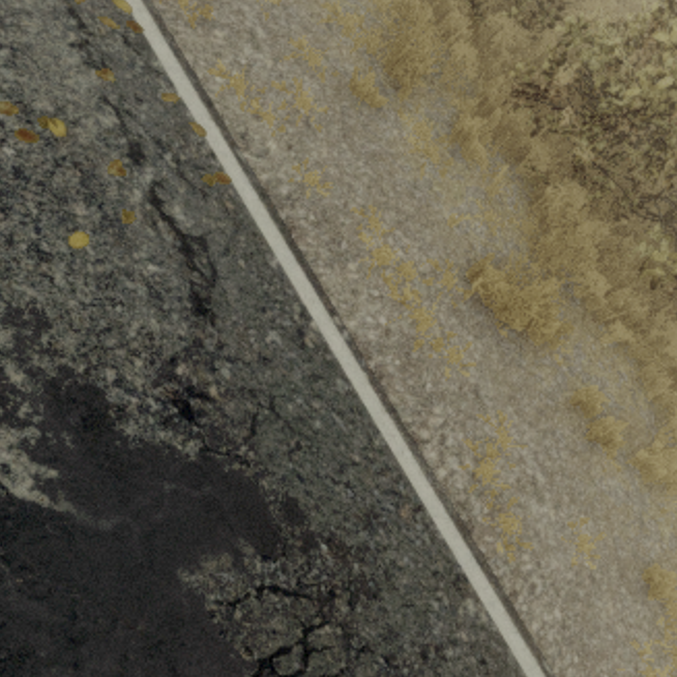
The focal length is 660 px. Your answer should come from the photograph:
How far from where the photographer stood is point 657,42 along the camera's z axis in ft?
22.8

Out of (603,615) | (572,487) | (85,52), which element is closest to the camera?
(85,52)

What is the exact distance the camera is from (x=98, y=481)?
4.02 m

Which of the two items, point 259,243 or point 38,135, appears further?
point 259,243

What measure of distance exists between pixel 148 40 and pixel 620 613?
6.50 m

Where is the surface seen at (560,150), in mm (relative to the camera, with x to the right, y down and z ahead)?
(2667, -2219, 8095)

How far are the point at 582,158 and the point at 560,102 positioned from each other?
69.9 inches

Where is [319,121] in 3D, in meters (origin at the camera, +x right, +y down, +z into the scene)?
(-0.17, -2.05, 6.57)

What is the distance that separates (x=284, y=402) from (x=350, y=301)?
1308 mm

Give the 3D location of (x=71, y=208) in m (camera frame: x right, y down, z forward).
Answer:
(-1.83, -0.88, 4.73)

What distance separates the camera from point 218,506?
432 centimetres

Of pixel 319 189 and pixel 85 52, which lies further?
pixel 319 189

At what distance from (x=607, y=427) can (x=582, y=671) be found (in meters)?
2.33

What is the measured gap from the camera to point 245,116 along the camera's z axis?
6.10 metres

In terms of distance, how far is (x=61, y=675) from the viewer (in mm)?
3500

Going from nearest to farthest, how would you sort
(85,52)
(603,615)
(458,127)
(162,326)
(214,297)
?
(162,326)
(214,297)
(85,52)
(603,615)
(458,127)

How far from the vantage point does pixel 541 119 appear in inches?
323

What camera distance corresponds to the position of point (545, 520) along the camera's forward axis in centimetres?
588

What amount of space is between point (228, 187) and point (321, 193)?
3.22 ft

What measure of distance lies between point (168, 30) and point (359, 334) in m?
3.11

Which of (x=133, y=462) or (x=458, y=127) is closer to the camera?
(x=133, y=462)

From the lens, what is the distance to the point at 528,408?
635 centimetres

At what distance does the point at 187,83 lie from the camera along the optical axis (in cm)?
578
